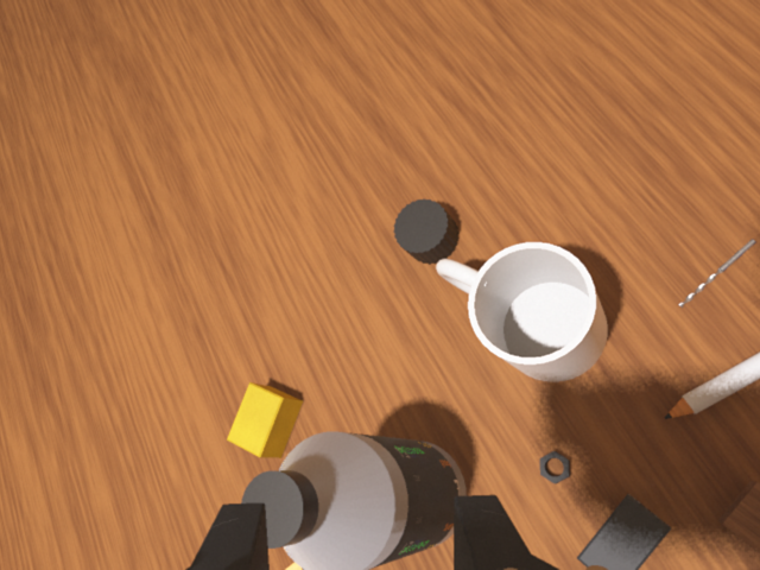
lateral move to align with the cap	right 49 millimeters
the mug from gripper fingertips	281 millimeters
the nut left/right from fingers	right 113 millimeters
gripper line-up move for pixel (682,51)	right 213 millimeters; up 146 millimeters
